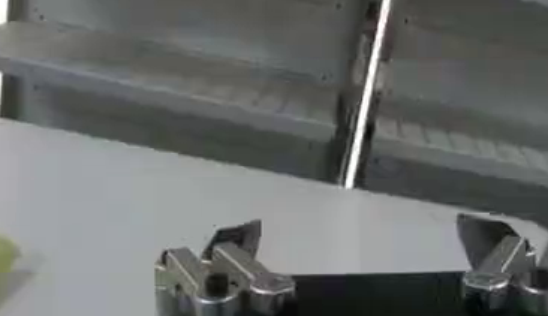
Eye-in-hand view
So how far away from us is the point at (51, 315) in this picture in millimetres? around 335 millimetres
So how far away from us is the point at (330, 229) in this picture in millimetres? around 484 millimetres
So how far away from us is the point at (86, 56) in this picture in millimetres? around 1196 millimetres
So how far away from us is the point at (544, 146) in this picture in millimetres? around 1138 millimetres
